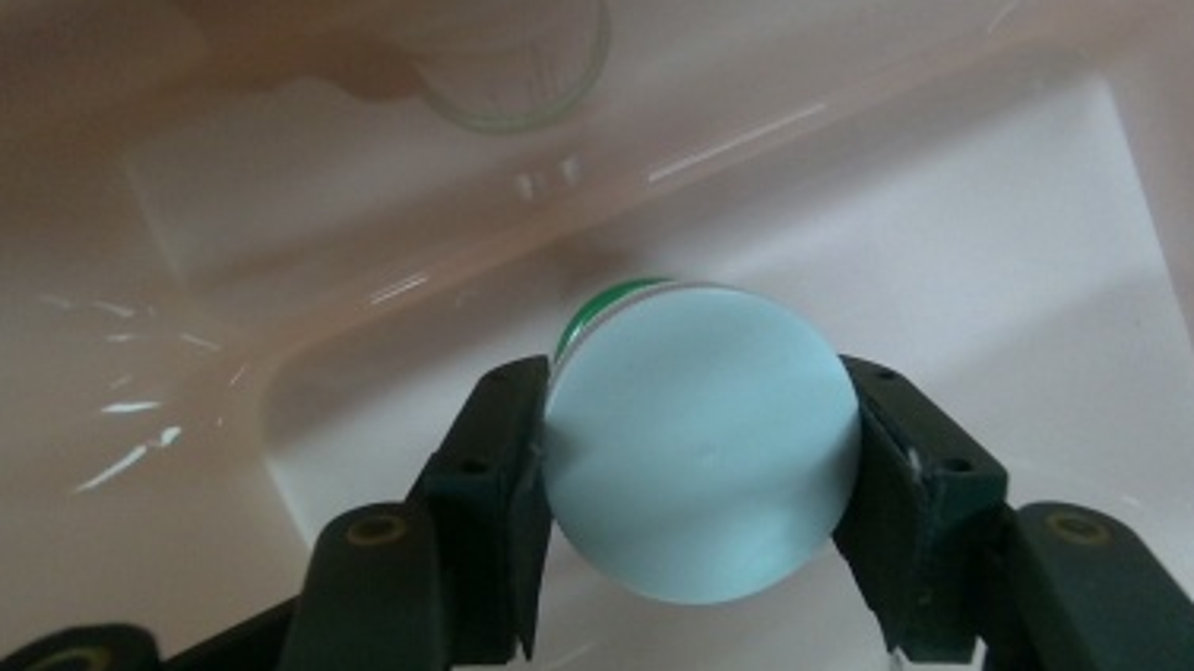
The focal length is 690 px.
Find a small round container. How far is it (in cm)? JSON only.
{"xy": [701, 403], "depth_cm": 8.2}
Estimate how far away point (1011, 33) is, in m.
0.15
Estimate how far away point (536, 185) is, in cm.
14.4
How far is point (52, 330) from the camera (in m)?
0.14
